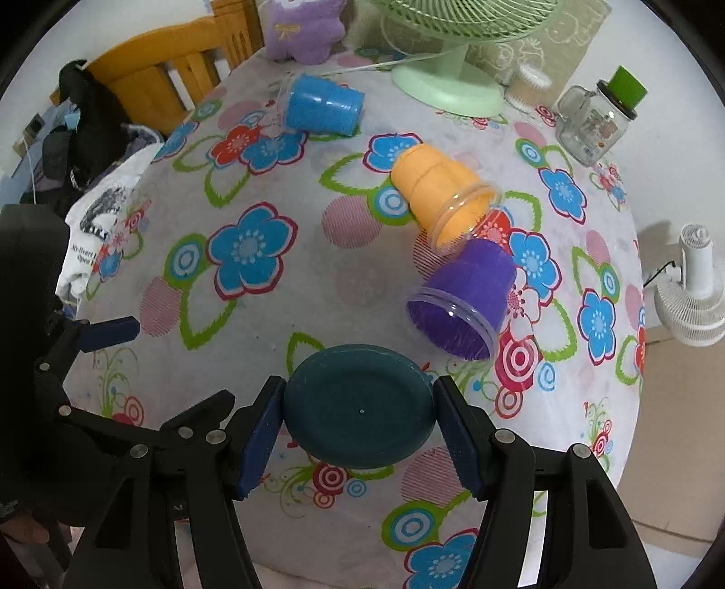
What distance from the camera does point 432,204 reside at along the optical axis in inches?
7.56

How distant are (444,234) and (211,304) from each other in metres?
0.214

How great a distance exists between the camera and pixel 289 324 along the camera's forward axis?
219 millimetres

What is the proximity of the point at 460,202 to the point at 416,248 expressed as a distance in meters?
0.068

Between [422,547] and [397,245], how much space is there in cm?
27.5

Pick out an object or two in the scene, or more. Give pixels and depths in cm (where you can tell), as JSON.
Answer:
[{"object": "wooden chair", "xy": [167, 86]}, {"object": "dark teal cup", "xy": [357, 410], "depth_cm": 10.3}, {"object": "glass jar", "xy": [594, 120]}, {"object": "orange cup", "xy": [439, 194], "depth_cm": 18.6}, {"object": "white fan", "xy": [693, 298]}, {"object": "blue cup", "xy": [324, 106], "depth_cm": 22.3}]

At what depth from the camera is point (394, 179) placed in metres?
0.226

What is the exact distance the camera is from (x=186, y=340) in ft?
0.697

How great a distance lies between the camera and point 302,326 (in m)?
0.219

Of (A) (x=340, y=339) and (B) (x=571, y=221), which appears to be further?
(B) (x=571, y=221)

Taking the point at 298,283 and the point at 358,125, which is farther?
the point at 358,125

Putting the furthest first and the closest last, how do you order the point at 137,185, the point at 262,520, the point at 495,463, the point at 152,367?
1. the point at 137,185
2. the point at 152,367
3. the point at 262,520
4. the point at 495,463

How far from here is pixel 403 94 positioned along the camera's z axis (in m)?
0.293

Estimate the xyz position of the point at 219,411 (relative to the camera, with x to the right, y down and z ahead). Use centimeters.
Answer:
(-7.4, 5.3, 12.7)

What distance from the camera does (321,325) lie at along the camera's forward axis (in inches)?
8.67

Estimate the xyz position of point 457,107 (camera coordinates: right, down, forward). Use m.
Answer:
(0.129, -0.269, 0.281)

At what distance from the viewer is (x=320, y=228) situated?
0.784 ft

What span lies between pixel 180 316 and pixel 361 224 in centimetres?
18.7
